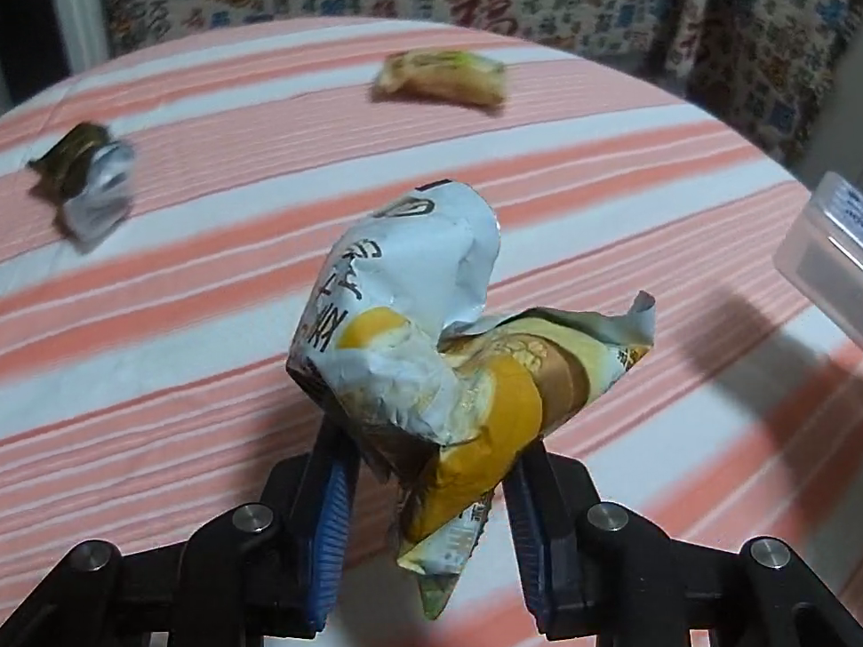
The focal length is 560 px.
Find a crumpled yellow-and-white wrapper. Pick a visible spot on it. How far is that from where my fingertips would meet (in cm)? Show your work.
Where the fingertips would meet: at (424, 419), depth: about 13.1 cm
Crumpled yellow-and-white wrapper: at (431, 361), depth: about 8.6 cm
Forward = object depth - fingertip depth = 8.6 - 13.1 = -4.5 cm
Right of the fingertips: about 0.1 cm
Down from the fingertips: about -2.1 cm
Total distance = sqrt(forward^2 + right^2 + down^2) = sqrt((-4.5)^2 + 0.1^2 + (-2.1)^2) = 5.0 cm
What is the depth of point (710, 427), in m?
0.189
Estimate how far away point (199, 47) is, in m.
0.383
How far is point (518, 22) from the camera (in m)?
0.798
